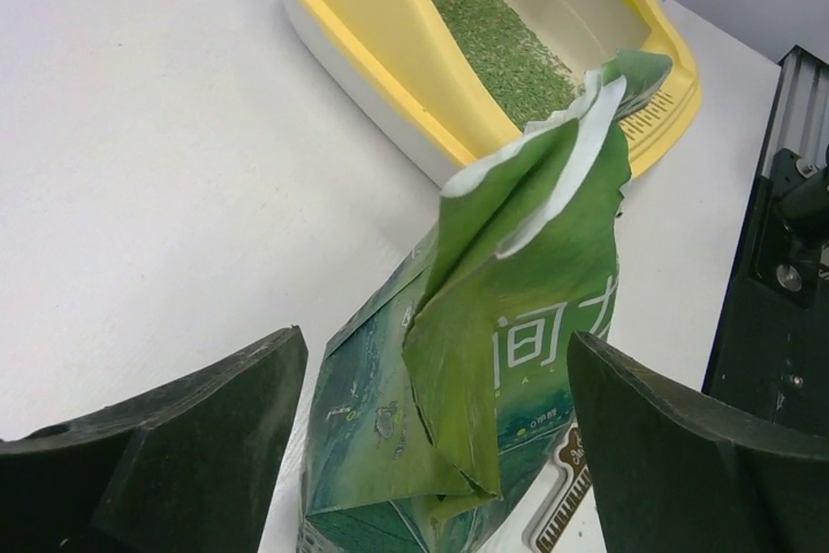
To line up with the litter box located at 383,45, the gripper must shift left.
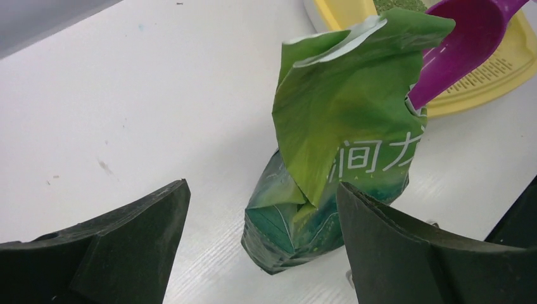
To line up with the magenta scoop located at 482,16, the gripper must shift right.
